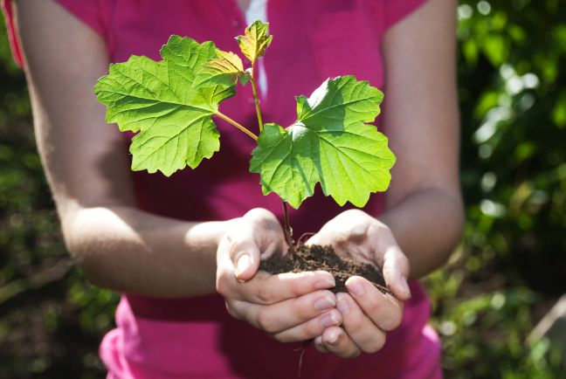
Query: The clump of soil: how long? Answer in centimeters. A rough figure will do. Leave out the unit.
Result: 9
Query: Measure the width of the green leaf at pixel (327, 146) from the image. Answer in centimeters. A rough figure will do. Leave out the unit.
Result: 10
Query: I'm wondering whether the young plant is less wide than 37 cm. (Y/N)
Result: Y
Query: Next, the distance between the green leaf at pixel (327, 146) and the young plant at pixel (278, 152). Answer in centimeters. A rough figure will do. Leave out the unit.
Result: 4
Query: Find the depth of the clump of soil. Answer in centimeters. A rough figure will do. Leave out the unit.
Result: 100
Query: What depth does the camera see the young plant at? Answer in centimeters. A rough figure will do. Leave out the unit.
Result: 92
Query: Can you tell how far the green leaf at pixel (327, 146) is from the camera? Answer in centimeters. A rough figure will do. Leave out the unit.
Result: 92
